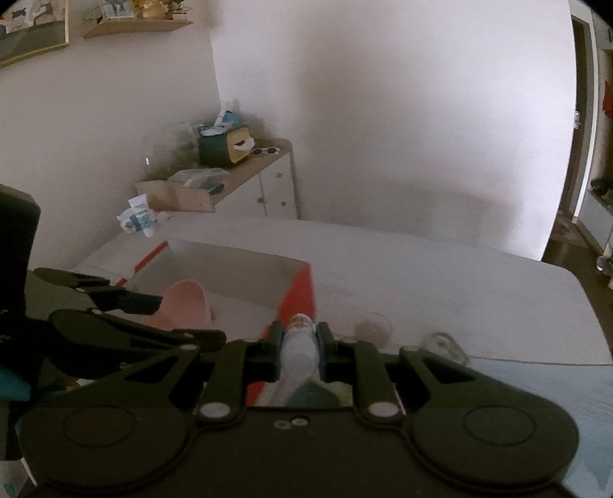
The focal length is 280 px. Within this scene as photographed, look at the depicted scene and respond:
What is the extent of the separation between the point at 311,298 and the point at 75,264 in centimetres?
74.3

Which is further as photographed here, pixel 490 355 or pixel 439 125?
pixel 439 125

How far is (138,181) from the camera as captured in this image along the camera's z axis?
847 mm

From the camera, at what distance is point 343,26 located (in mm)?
818

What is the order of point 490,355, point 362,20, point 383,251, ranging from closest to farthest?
point 490,355
point 383,251
point 362,20

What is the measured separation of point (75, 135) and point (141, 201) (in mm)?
332

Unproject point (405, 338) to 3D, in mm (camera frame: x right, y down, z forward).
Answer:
(150, 111, 377)

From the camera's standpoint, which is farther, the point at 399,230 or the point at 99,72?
the point at 399,230

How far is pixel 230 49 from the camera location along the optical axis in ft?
3.286

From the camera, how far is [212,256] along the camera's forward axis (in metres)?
0.443

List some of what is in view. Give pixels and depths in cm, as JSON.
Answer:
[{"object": "box", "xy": [238, 268], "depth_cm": 43.2}, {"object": "tube", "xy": [297, 349], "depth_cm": 10.6}, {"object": "pink dish", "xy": [184, 307], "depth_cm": 22.8}]

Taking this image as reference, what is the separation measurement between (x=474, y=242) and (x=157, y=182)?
4.314 feet

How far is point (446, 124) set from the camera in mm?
914

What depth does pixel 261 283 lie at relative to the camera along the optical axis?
16.89 inches

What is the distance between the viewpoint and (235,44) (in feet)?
3.226

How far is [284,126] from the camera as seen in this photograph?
1.167 meters

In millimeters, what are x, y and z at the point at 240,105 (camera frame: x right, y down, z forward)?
(-285, -725, 1165)

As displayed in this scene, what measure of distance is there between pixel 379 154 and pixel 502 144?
54.0 centimetres
